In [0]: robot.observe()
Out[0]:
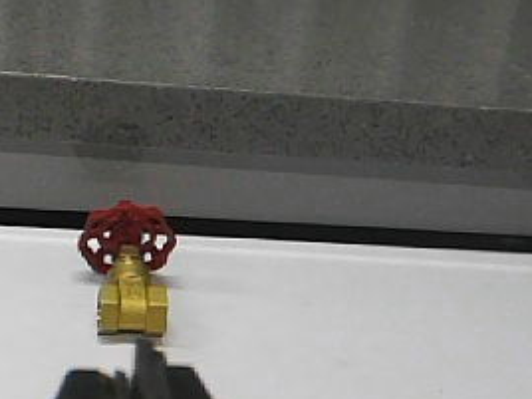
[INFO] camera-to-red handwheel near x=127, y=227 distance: 20.5 inches.
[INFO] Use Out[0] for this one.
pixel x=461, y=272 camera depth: 24.0 inches.
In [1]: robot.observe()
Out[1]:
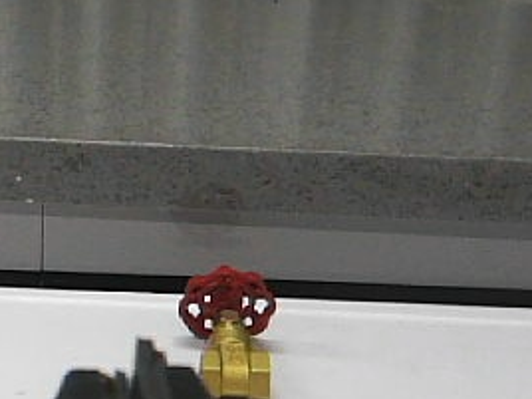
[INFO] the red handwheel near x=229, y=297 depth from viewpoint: 20.9 inches.
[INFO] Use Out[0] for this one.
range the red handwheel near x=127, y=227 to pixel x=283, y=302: 3.8 inches.
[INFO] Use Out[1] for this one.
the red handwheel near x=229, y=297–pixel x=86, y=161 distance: 4.6 inches.
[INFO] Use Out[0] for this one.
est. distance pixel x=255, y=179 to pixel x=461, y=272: 5.3 inches.
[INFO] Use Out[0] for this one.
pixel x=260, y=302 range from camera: 21.2 inches.
